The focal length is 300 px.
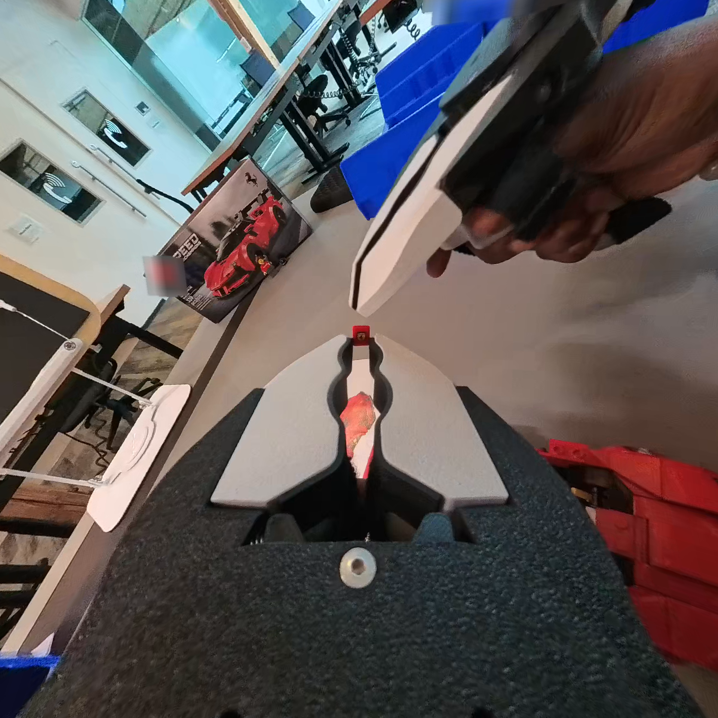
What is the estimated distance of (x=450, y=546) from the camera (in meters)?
0.052

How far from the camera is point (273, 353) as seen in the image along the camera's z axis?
0.402 m

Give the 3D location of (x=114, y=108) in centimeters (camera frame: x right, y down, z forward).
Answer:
(-317.7, -326.5, 392.2)

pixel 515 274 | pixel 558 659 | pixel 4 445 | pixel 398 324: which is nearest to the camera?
pixel 558 659

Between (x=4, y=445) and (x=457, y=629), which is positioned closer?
(x=457, y=629)

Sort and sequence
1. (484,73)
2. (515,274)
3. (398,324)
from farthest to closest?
(398,324) → (515,274) → (484,73)

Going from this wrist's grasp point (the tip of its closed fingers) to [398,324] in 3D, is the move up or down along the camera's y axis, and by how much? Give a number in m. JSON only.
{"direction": "up", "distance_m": 0.025}

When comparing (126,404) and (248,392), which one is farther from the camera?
(126,404)

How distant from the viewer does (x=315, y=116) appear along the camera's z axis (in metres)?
3.292

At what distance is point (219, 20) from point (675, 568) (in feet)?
21.003

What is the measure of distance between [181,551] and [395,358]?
0.079m

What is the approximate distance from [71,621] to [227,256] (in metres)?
0.527

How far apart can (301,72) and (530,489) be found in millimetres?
3562

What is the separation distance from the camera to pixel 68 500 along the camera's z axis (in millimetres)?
2009

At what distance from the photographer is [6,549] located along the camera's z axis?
9.287ft

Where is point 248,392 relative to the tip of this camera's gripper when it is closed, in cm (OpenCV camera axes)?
(-14.3, 5.2, 24.6)

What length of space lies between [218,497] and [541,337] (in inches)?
8.27

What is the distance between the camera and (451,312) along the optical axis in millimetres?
260

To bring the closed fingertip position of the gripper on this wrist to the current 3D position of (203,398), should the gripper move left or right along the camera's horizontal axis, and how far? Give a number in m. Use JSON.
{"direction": "left", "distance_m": 0.234}

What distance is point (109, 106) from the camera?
3.882m

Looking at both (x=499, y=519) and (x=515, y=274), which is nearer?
(x=499, y=519)

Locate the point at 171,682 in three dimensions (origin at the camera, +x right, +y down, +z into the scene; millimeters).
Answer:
(-24, 42, 39)

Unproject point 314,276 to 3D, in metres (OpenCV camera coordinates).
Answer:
(-0.066, -0.123, 0.448)

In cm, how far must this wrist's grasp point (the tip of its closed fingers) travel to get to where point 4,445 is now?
48.8

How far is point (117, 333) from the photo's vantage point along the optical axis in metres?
1.458

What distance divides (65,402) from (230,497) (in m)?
1.798

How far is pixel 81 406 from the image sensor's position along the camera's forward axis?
1798 millimetres
